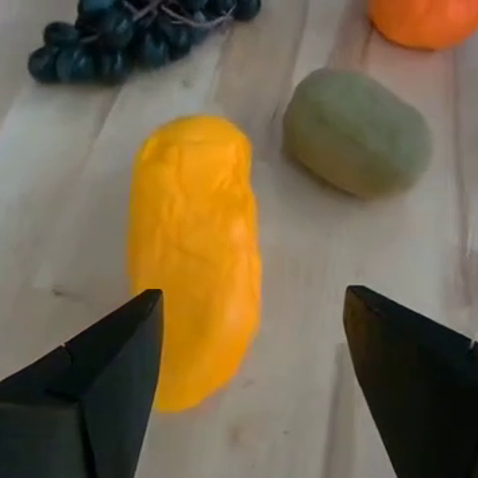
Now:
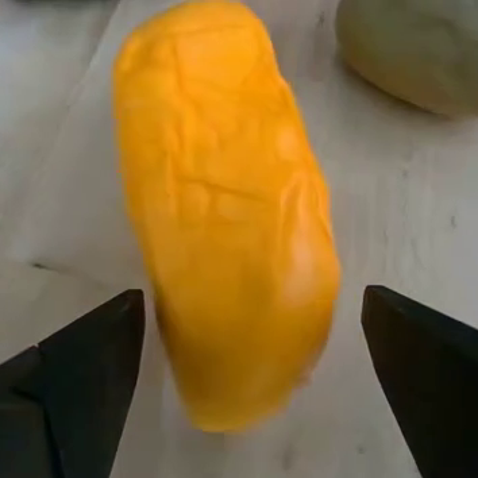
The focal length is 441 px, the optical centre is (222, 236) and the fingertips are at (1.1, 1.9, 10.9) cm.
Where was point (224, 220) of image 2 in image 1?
[189, 275]
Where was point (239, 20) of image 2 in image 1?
[227, 139]
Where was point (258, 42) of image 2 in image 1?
[236, 157]
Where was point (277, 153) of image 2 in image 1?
[230, 236]
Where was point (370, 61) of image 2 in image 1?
[306, 154]
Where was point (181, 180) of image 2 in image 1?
[166, 243]
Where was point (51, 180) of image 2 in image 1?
[66, 229]
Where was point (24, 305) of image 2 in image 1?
[45, 322]
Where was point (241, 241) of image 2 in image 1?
[196, 291]
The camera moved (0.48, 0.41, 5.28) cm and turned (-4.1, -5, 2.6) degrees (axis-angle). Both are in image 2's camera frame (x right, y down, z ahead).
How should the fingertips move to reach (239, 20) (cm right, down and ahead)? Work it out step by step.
Same point in image 1: (227, 139)
Lens distortion: small
Without the rotation = (227, 139) rotated by (4.1, 5, -2.6) degrees = (261, 104)
Parallax in y = 104 - 20 = 84 px
Pixels from centre = 104 - 236 = -132 px
Depth = (focal length * move down - pixels from centre * move ahead) / parallax = (441 * 0.41 - (-132) * 5.28) / 84 = (180.81 - (-696.96)) / 84 = 877.77 / 84 = 10.4 cm
Right of the camera = (x - centre x) * depth / focal length = (239 - 222) * 10.4 / 441 = 0.4 cm
Down from the camera = (y - centre y) * depth / focal length = (20 - 236) * 10.4 / 441 = -5.1 cm
From the fingertips = (right, down, depth) - fingertips = (0.4, -5.1, 10.4) - (1.1, 1.9, 10.9) = (-0.7, -7.0, -0.5) cm
Between the fingers? no
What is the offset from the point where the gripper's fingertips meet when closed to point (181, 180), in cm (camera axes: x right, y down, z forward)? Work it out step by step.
Same point in image 1: (166, 243)
Lens distortion: small
Without the rotation = (166, 243) rotated by (4.1, 5, -2.6) degrees = (204, 213)
Parallax in y = 213 - 180 = 33 px
Pixels from centre = 213 - 236 = -23 px
Depth = (focal length * move down - pixels from centre * move ahead) / parallax = (441 * 0.41 - (-23) * 5.28) / 33 = (180.81 - (-121.44)) / 33 = 302.25 / 33 = 9.2 cm
Right of the camera = (x - centre x) * depth / focal length = (181 - 222) * 9.2 / 441 = -0.9 cm
Down from the camera = (y - centre y) * depth / focal length = (180 - 236) * 9.2 / 441 = -1.2 cm
From the fingertips = (right, down, depth) - fingertips = (-0.9, -1.2, 9.2) - (1.1, 1.9, 10.9) = (-2.0, -3.1, -1.7) cm
Between the fingers? no
